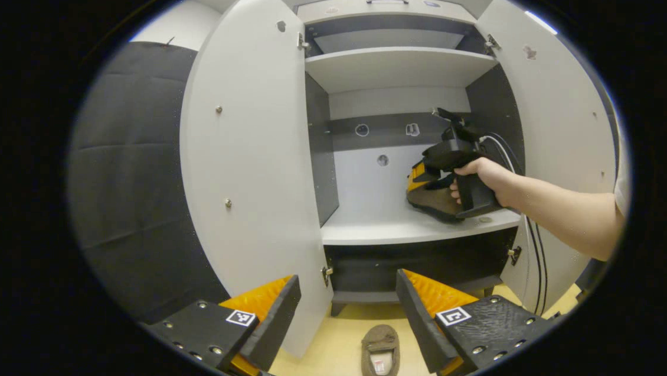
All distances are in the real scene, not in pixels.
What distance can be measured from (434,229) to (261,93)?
0.41 m

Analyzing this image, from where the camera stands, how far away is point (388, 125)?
0.55 meters

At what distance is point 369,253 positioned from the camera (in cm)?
59.8

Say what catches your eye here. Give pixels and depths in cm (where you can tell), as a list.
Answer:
- tilted shoe (434, 202): 39.5 cm
- cable (534, 250)

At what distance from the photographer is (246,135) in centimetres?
17.8

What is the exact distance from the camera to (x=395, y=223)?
0.43m

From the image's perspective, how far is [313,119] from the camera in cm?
43.1

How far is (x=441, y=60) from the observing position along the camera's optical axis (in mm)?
298

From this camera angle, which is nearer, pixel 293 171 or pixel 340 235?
pixel 293 171

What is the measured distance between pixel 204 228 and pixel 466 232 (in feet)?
1.38

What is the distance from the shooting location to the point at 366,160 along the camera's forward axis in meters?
0.59

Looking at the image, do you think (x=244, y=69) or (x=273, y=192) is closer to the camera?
(x=244, y=69)

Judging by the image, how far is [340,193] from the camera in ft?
2.10

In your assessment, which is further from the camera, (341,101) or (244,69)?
(341,101)

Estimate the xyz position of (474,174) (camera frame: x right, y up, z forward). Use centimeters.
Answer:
(23.0, 2.2, 24.6)

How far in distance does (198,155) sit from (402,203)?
0.58 metres

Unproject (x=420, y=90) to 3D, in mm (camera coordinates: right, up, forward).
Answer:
(280, 357, 489)

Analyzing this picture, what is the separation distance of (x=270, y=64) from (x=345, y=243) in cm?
38.6
